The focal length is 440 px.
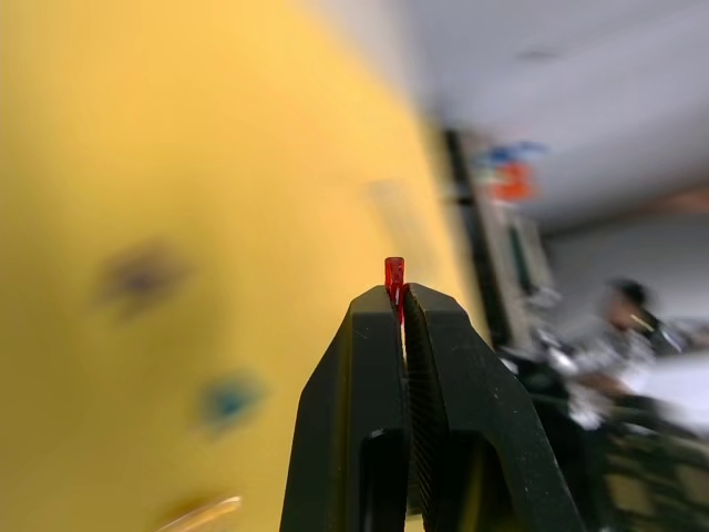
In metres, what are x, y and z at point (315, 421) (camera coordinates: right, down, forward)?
(-0.006, 0.023, 0.063)

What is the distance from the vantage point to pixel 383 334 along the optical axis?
7.3 centimetres

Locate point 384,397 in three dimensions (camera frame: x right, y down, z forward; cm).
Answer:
(0.4, 1.9, 6.3)

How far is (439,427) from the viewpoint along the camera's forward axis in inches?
2.38

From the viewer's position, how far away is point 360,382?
6.5 cm

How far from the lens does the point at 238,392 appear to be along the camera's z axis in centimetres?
17.5

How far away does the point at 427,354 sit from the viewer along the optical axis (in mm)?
71

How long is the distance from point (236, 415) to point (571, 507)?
14.2 centimetres

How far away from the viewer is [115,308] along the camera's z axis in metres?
0.140

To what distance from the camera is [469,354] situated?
69 mm

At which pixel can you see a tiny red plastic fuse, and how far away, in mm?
(393,275), 102 mm

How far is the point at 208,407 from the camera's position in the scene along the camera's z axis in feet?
0.527
